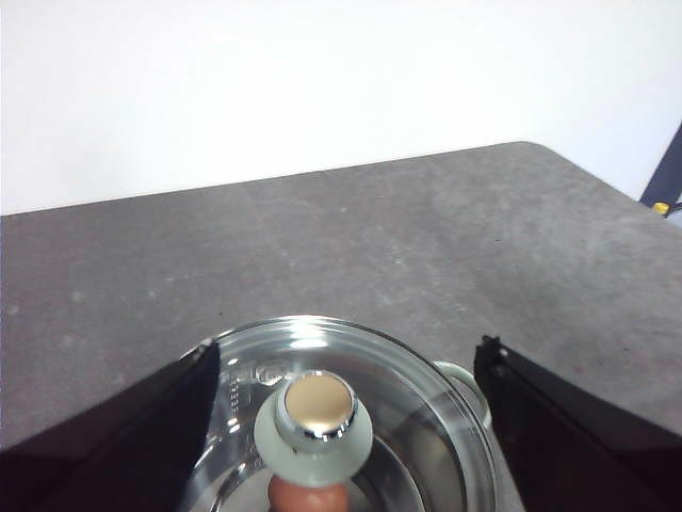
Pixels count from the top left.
The z-distance from the camera to the lid @ <426, 427> is 36 centimetres.
The knob @ <314, 418> is at a depth of 26 centimetres.
The estimated depth of point <602, 285> from the camera is 70 centimetres.
In this photo, of point <580, 485> and point <161, 299>, the more distant one is point <161, 299>.
Between the lid @ <426, 427> and the knob @ <314, 418>, the distance is 13 centimetres.
Point <294, 480> lies at roughly 26 centimetres from the camera.
Measured point to point, point <580, 485> and point <399, 298> are 54 centimetres apart.
The 3D distance between point <178, 250> and point <161, 299> comes to 9 centimetres.
